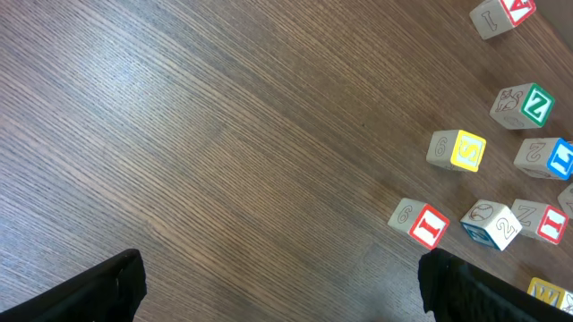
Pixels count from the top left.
the depth at the yellow cube at (x=458, y=149) (centimetres)? Round it.

24 cm or so.

How far is point (x=496, y=217) from me, looking through this camera (centimetres)? Round it.

Its depth is about 25 cm.

Depth of point (x=490, y=259) from the viewer (centimetres)? Round it.

29 cm from the camera.

Point (x=167, y=193) — depth (centimetres)? Round it.

I'd say 22 cm.

Out of point (x=546, y=266) and point (x=174, y=266), which is closer in?

Point (x=174, y=266) is closer.

Checking: how far is point (x=218, y=154) from my camera right now (centimetres)? Round it.

Depth: 23 cm.

